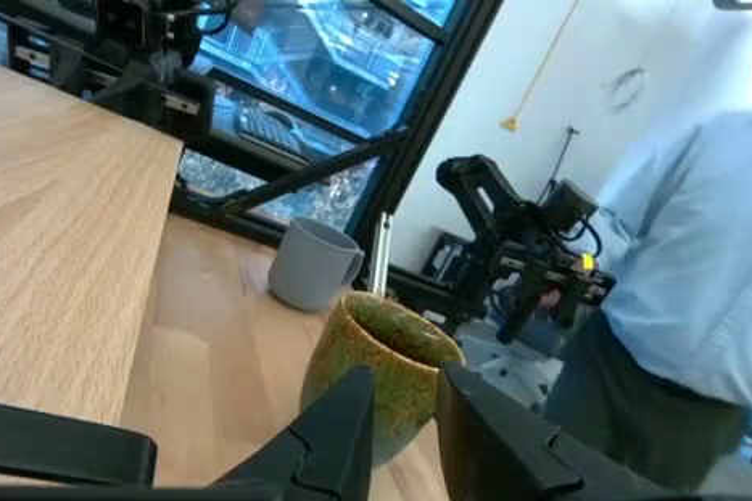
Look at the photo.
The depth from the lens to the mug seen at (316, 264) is 624 mm.
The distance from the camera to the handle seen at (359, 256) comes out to 699 mm.
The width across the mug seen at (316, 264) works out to 100 mm.
